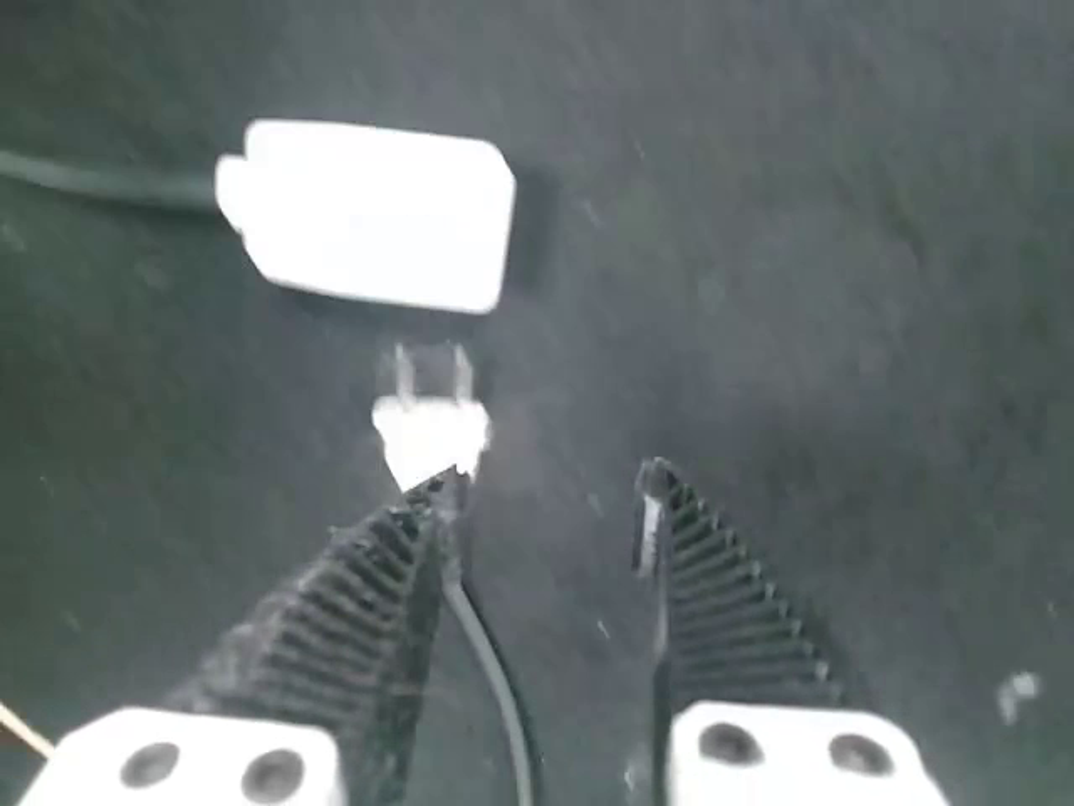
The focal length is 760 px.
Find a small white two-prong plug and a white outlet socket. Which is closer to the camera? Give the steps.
Small white two-prong plug: pixel (432, 430), depth: about 17.7 cm
White outlet socket: pixel (371, 217), depth: about 14.7 cm
Comparison: 14.7 < 17.7
Closer to the camera: white outlet socket
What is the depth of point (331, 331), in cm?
17.1
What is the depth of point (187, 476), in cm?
18.1
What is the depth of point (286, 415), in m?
0.177
